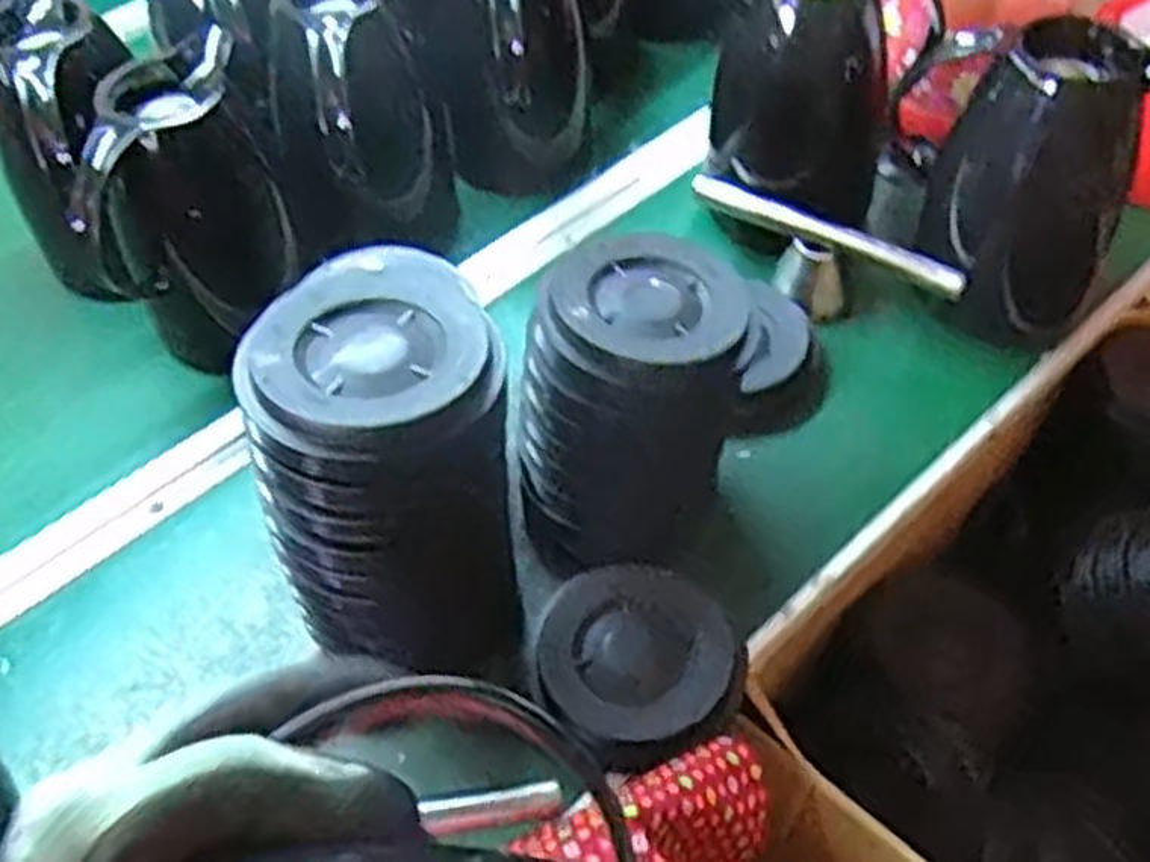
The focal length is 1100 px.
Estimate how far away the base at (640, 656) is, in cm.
61.8
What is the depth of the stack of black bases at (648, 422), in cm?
65.0
